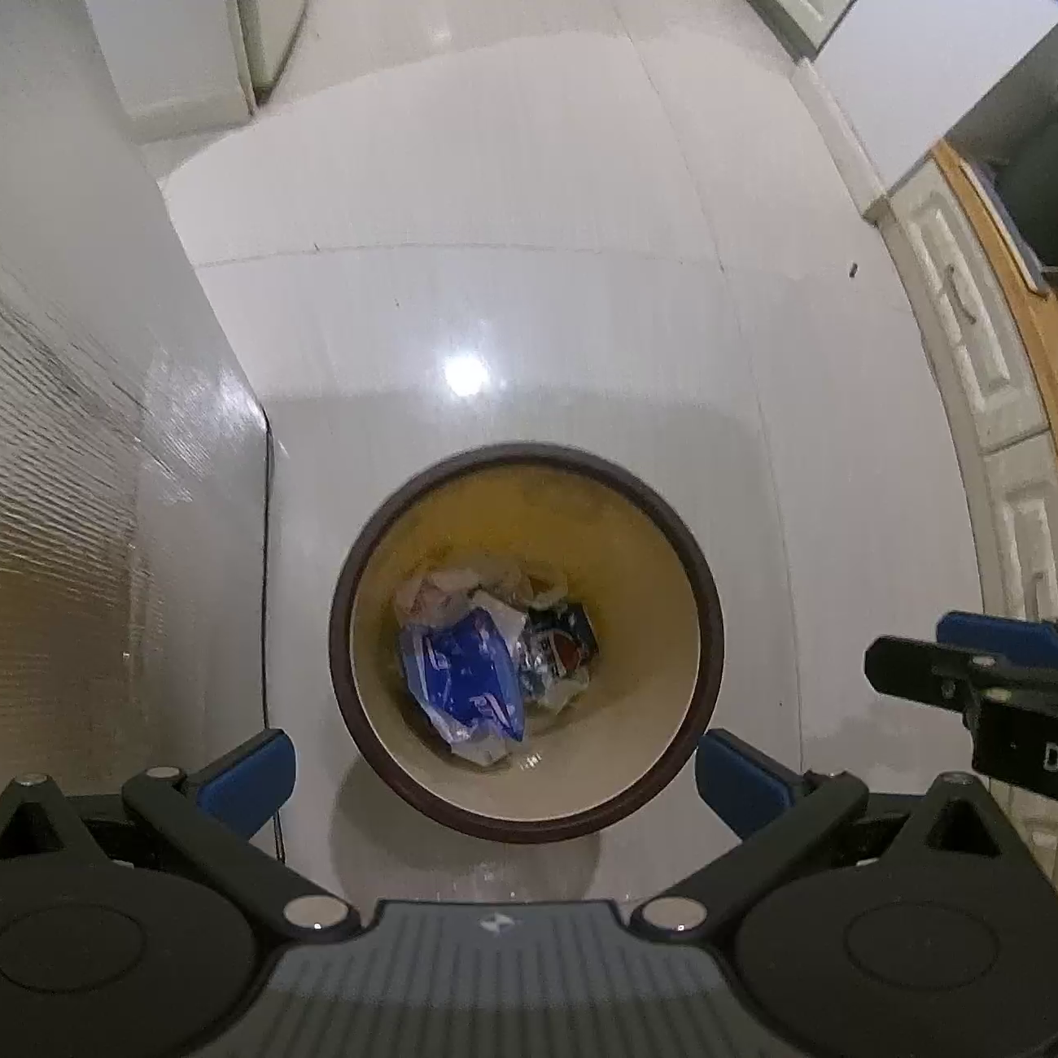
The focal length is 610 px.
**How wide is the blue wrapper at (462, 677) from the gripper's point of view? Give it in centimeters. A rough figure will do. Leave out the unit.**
8

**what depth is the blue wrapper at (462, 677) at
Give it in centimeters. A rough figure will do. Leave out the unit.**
49

